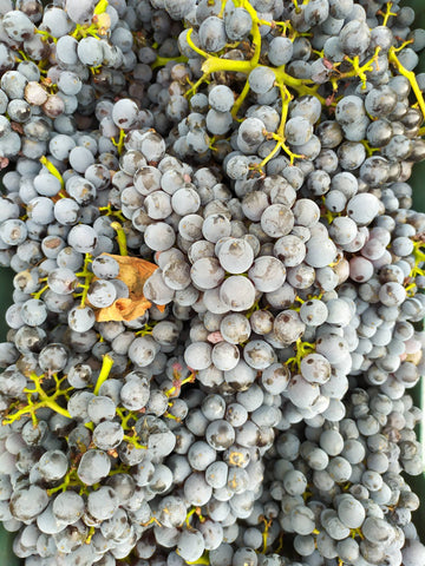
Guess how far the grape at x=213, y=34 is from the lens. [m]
~0.217 metres
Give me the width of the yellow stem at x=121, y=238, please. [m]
~0.004 metres
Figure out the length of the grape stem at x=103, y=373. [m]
~0.016 metres
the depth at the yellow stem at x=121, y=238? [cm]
~23.5 centimetres
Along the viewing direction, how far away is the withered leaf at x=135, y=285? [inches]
~9.2 inches
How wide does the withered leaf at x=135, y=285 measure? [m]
~0.028 metres
